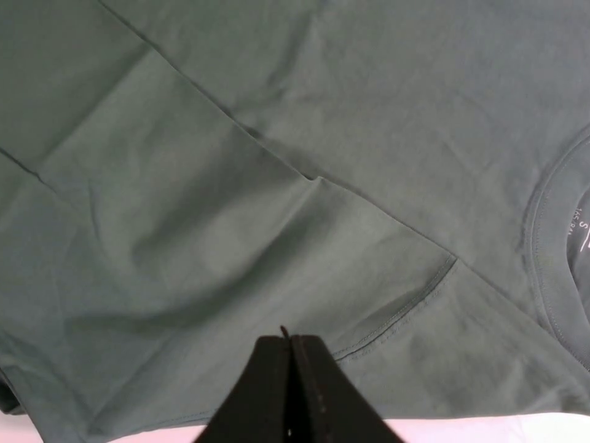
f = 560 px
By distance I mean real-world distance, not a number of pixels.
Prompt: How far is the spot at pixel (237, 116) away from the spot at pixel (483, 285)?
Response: roughly 17.3 cm

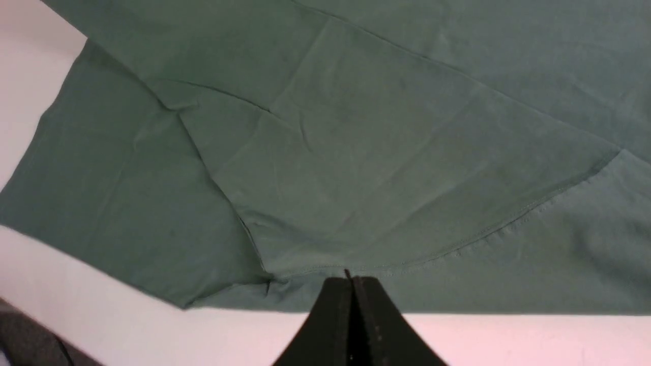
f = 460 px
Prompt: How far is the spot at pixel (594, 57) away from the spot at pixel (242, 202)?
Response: roughly 27.3 cm

